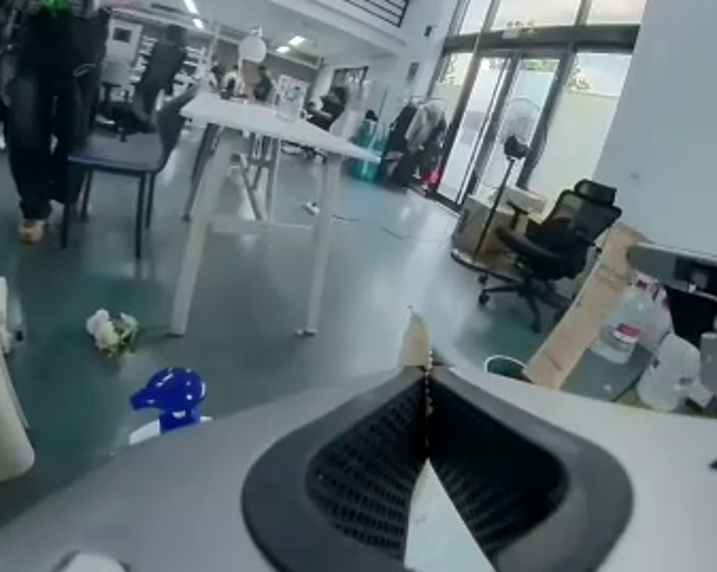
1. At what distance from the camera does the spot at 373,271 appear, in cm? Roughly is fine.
It's roughly 196 centimetres from the lens.
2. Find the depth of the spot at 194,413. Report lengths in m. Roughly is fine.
Estimated at 0.22 metres.
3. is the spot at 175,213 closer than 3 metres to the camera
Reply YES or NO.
YES.
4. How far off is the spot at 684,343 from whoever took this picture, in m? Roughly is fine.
That's 1.22 metres.
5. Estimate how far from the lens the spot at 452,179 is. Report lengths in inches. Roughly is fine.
Roughly 163 inches from the viewpoint.
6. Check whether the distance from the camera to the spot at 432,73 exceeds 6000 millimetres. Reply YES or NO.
NO.
